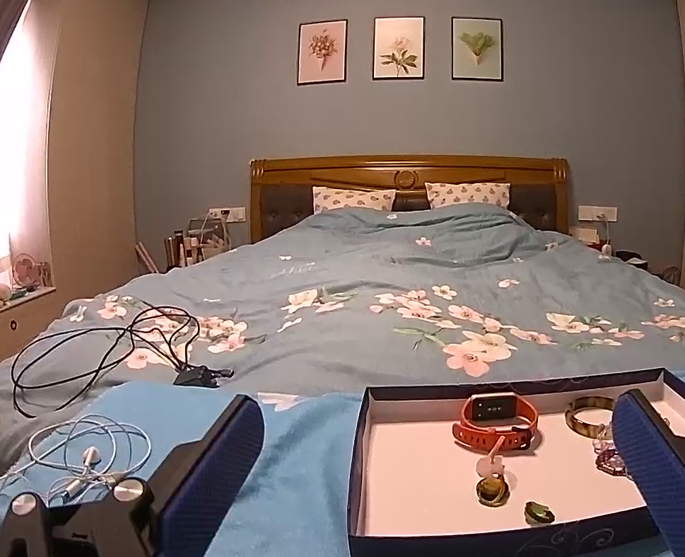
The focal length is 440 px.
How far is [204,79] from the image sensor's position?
248.8cm

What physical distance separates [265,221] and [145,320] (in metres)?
1.565

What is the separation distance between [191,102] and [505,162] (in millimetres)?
1972

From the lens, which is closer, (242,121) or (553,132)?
(553,132)

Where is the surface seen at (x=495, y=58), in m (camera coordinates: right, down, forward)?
(0.814, -1.260, 2.138)

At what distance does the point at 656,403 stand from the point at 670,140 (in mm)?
2551

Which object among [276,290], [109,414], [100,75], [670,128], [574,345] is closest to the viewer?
[109,414]

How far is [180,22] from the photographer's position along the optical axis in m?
2.444

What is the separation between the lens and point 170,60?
250.8cm

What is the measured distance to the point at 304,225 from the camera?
6.945 ft

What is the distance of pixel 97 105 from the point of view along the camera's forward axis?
7.307 feet

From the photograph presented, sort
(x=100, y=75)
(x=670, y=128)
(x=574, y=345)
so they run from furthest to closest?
(x=100, y=75) → (x=670, y=128) → (x=574, y=345)

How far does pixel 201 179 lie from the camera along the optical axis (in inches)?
103.13

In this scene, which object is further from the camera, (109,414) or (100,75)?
(100,75)

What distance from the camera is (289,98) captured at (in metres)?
2.414

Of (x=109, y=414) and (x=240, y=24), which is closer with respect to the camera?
(x=109, y=414)

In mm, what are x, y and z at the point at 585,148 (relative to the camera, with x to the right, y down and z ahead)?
(1366, -758, 2139)

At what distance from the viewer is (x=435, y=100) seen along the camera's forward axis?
225.6cm

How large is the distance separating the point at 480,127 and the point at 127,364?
7.047 ft

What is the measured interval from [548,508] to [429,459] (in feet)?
0.343

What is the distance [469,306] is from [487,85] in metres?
1.756

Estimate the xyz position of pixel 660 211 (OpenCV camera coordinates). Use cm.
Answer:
(190.9, -41.4, 211.4)

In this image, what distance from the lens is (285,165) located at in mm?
2442
